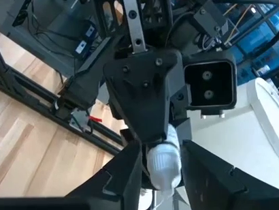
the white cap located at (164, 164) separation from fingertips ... 0.006 metres.
